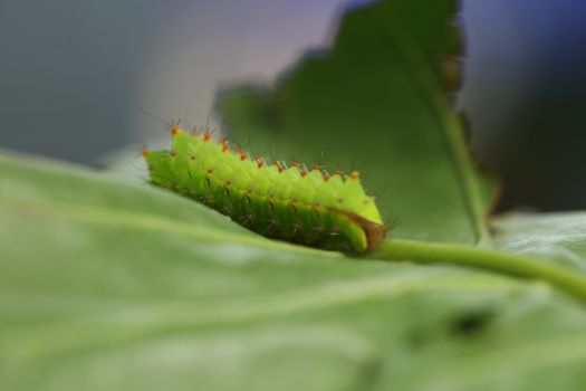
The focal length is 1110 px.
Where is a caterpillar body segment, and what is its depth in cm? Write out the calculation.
Location: (270, 194)
Opposite edges: (143, 152), (384, 232)
Apparent span = sqrt((384 - 143)^2 + (232 - 152)^2) = 254 px
Real span: about 3.2 cm
Depth = focal length * real span / apparent span = 1110 * 3.2 / 254 = 14.0 cm
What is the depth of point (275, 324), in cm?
10.0
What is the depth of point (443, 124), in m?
0.18
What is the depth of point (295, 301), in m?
0.10
